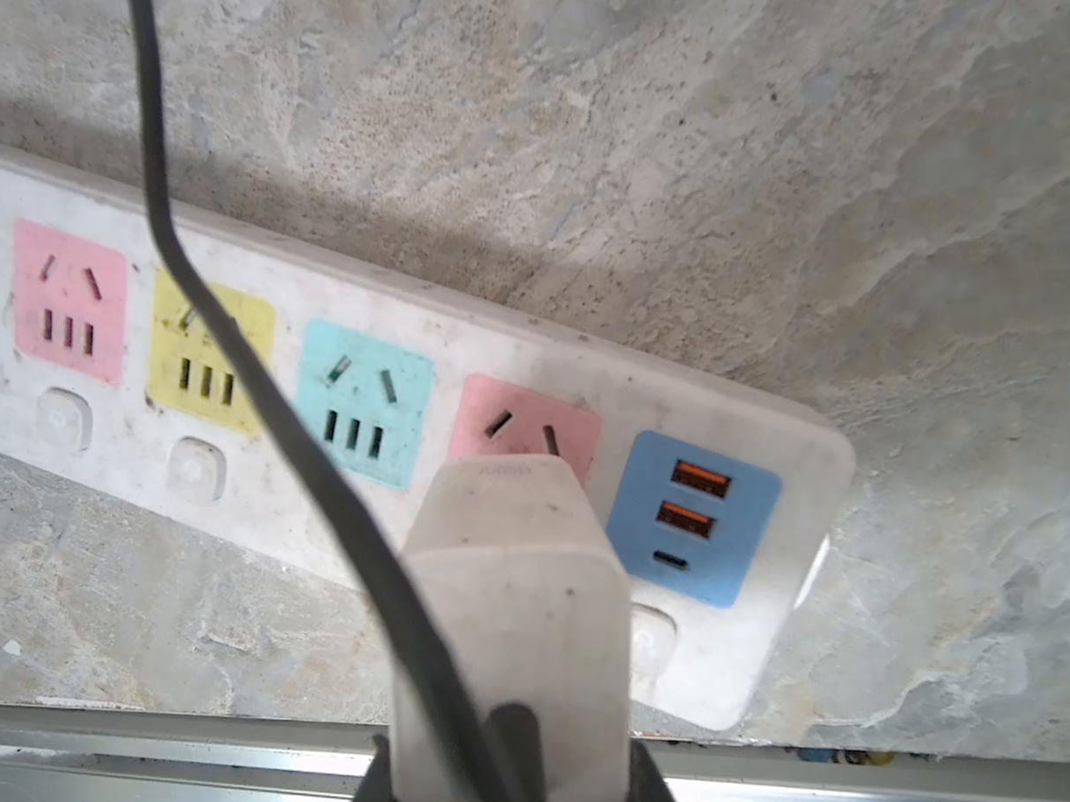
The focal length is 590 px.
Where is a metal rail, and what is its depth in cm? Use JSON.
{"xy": [982, 791], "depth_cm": 16.2}
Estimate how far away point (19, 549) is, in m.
0.222
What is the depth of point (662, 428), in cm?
13.4
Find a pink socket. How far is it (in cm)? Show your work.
Pixel: (528, 420)
Edges: (457, 415), (596, 448)
Apparent size = √((596 - 457)² + (448 - 415)²) = 143 px
Physical size ≈ 3.4 cm
Distance from the camera = focal length × physical size / apparent size = 590 × 3.4 / 143 = 14.0 cm
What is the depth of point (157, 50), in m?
0.166
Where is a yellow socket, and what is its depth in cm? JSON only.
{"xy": [208, 357], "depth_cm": 15.2}
